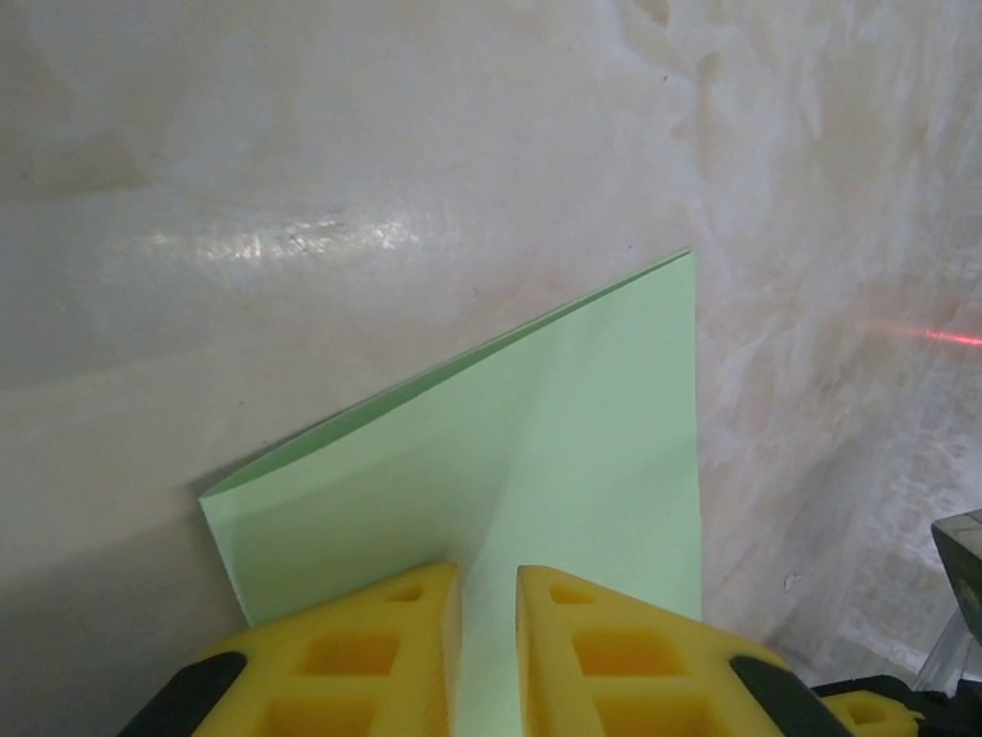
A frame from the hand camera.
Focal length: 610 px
distance left right from fingers to the paper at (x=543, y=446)? Round it. Tell me briefly.
Something like 1 centimetre right.
How far away from the viewer does the paper sit? Round it. Tell me briefly.
Somewhere near 10 centimetres.
